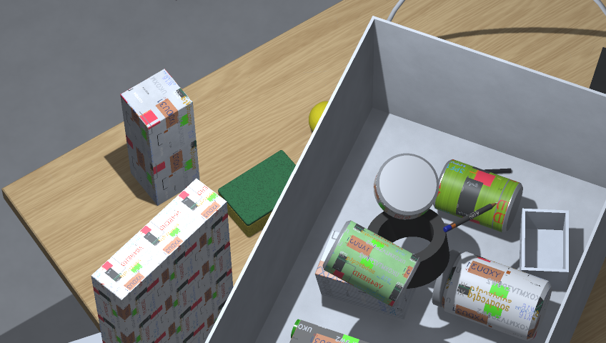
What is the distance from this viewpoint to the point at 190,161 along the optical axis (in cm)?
336.0

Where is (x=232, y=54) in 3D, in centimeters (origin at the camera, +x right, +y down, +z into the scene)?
(-13.2, -21.8, 446.5)

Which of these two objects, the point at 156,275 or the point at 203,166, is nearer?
the point at 156,275

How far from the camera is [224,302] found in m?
3.215

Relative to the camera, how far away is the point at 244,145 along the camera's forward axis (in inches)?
135.73

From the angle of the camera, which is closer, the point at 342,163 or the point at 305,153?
the point at 305,153

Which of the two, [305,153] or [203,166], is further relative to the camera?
[203,166]

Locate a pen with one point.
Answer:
(469,217)

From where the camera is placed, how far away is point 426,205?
317.6 cm

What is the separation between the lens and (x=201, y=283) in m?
3.115

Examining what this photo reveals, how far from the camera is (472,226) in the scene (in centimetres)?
336.5

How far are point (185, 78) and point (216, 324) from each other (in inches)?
57.23

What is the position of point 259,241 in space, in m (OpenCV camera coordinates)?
(-0.056, 0.091, 3.102)

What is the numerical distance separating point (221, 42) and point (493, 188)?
127.0cm

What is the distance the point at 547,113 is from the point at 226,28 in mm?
1299

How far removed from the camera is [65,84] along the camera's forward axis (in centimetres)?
443.3

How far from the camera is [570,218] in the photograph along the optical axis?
3.370 m

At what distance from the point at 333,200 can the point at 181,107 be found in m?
0.286

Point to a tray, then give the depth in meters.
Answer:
(545, 245), 3.342 meters
